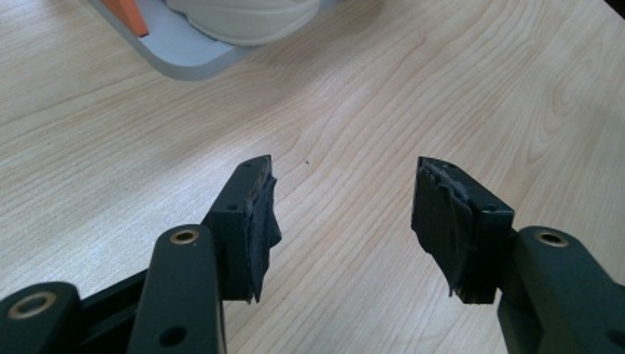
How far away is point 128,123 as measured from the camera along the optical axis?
0.162m

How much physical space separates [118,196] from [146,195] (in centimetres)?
1.2

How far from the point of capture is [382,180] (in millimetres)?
199

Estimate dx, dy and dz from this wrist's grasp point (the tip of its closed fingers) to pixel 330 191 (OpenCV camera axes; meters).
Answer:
(0.001, 0.006, 0.073)

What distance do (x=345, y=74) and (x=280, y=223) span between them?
0.117 meters

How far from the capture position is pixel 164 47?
17.2 cm

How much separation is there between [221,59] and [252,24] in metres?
0.028

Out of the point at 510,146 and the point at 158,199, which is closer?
the point at 158,199

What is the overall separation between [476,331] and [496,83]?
20.5cm

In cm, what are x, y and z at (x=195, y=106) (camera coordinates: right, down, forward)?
(-6.5, -3.9, 17.7)

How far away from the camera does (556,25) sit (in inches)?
13.96

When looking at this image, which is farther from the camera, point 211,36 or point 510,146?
point 510,146

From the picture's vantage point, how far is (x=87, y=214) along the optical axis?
0.461 feet

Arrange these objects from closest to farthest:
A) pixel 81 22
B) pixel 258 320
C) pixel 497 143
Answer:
1. pixel 258 320
2. pixel 81 22
3. pixel 497 143

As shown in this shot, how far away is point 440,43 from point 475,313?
0.696 feet

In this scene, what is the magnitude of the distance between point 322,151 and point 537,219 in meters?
0.168

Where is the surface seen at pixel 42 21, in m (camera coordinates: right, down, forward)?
(-0.142, -0.082, 0.167)

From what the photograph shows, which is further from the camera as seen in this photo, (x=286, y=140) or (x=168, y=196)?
(x=286, y=140)

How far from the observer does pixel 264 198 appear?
0.092 meters

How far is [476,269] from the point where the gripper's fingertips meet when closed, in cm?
5.0

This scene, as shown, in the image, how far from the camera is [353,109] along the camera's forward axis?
0.212m

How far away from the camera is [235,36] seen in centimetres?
17.7

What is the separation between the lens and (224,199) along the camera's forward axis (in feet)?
0.260

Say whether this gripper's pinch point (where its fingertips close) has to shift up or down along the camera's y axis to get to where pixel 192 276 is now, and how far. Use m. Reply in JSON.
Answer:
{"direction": "down", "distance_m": 0.017}

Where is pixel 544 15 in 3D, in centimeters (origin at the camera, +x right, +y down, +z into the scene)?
(25.9, -18.0, 35.4)

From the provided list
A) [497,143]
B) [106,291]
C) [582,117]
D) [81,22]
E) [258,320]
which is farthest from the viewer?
[582,117]

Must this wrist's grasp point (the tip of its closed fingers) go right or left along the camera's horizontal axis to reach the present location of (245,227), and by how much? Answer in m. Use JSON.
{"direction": "left", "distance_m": 0.026}
